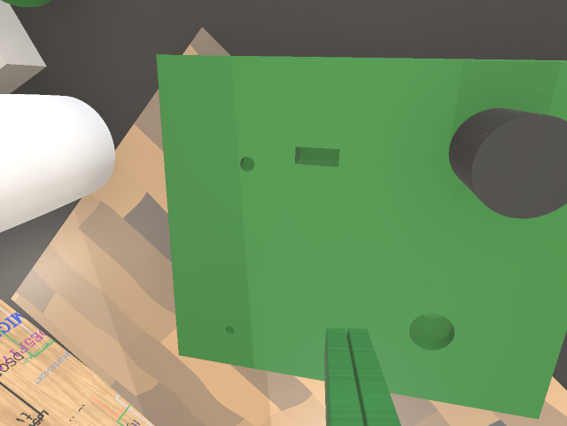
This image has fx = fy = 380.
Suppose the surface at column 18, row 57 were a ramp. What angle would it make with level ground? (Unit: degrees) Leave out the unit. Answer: 90
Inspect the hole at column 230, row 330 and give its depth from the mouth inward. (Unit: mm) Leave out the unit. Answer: 3
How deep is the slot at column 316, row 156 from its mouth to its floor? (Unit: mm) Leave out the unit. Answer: 13
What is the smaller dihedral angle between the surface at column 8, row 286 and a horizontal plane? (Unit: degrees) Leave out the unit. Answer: 0
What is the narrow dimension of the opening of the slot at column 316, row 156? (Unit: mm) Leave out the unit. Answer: 8
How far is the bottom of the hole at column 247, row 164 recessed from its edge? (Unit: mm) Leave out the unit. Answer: 6
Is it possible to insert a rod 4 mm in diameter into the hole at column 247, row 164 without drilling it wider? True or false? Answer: true
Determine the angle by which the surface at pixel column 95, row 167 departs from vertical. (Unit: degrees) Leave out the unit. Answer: 3
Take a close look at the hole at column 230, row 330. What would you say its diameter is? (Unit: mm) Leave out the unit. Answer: 5
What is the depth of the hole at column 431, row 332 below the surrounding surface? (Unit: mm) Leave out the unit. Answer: 6
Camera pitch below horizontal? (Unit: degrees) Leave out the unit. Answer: 68
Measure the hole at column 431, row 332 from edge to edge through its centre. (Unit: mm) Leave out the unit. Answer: 20
